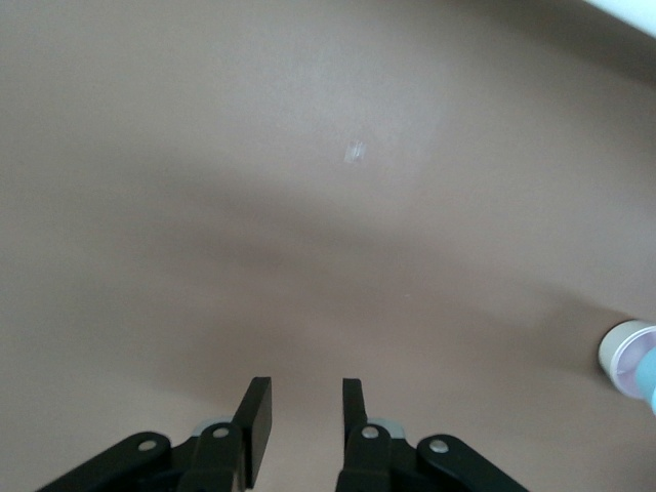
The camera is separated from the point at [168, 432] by 0.61 metres.
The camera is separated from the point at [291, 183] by 0.54 metres.
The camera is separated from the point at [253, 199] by 0.54 metres.
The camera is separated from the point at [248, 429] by 0.13 metres.
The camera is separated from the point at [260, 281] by 0.58 metres.
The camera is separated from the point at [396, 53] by 0.50 metres.
